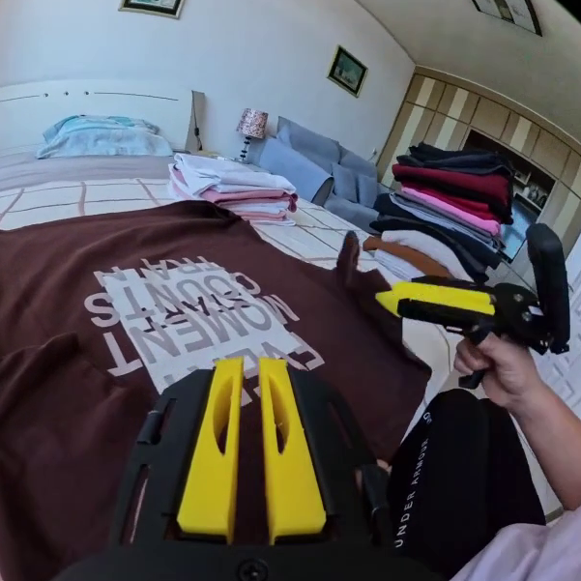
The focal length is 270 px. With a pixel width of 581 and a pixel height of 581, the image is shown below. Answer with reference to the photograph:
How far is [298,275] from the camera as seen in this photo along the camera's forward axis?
49.5 cm

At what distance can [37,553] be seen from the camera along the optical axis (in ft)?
0.18

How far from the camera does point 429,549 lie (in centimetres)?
21.1

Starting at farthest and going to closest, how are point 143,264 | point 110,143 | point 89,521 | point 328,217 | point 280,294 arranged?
point 110,143 > point 328,217 > point 280,294 > point 143,264 > point 89,521

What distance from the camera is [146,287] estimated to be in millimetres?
306

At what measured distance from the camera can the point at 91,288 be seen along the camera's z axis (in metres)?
0.27

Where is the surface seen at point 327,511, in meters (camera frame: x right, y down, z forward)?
(0.012, 0.054, 0.053)

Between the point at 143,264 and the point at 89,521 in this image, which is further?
the point at 143,264

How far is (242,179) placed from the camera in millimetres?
651

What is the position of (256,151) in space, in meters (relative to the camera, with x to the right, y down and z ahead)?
(-0.280, -1.400, 2.590)

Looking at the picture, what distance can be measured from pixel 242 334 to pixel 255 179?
1.709ft

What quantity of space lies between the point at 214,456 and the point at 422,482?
1.361 feet

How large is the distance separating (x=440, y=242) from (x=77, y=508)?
0.89m

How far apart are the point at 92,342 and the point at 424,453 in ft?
1.66

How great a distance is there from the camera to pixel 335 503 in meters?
0.06

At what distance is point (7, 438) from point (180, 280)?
10.98 inches

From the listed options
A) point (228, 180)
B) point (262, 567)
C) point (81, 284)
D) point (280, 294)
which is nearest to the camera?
point (262, 567)

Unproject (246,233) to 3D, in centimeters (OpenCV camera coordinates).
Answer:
(-9.2, -12.6, 58.9)

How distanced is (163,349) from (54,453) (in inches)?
5.37

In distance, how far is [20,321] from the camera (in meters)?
0.19

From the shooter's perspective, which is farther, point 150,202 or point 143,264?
point 150,202

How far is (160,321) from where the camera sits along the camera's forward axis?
270 millimetres

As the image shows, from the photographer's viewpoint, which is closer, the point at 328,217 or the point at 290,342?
the point at 290,342
